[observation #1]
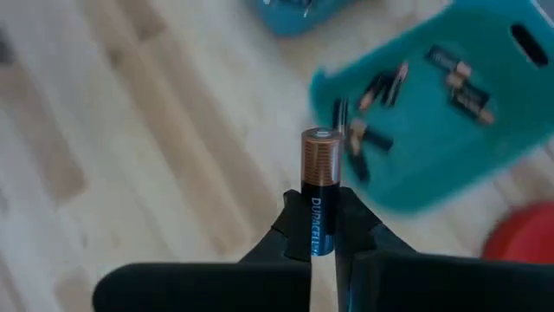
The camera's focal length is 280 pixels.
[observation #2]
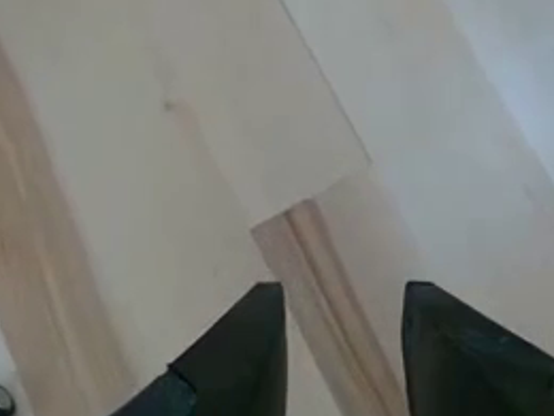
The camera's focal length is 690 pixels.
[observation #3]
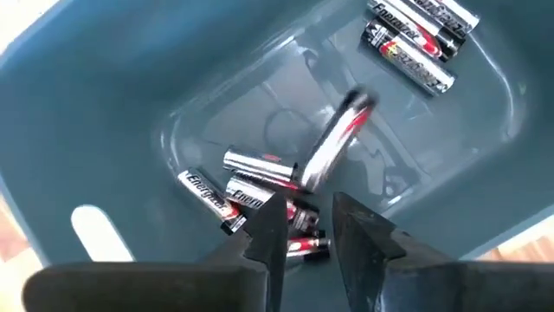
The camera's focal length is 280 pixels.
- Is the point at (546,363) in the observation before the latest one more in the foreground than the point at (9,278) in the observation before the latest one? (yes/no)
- Yes.
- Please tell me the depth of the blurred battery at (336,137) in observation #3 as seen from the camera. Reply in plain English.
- Looks like 13.3 centimeters.
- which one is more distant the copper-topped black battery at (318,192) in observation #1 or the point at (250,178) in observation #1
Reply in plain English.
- Probably the point at (250,178) in observation #1.
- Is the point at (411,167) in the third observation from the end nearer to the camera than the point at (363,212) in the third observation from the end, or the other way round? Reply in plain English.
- The point at (363,212) in the third observation from the end, by the look of it.
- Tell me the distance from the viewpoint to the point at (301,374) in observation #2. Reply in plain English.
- That's 20.9 centimeters.
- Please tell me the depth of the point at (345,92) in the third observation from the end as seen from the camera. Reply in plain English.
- I'd estimate 30.1 centimeters.
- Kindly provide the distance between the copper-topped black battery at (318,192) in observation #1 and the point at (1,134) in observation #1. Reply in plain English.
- Roughly 41.2 centimeters.
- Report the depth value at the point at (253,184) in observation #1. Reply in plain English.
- Around 30.6 centimeters.
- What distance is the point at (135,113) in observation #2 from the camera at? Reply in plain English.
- It's about 23.3 centimeters away.
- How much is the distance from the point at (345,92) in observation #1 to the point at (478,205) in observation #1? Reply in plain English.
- 18.1 centimeters
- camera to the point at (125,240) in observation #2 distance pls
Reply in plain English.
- Approximately 22.7 centimeters.
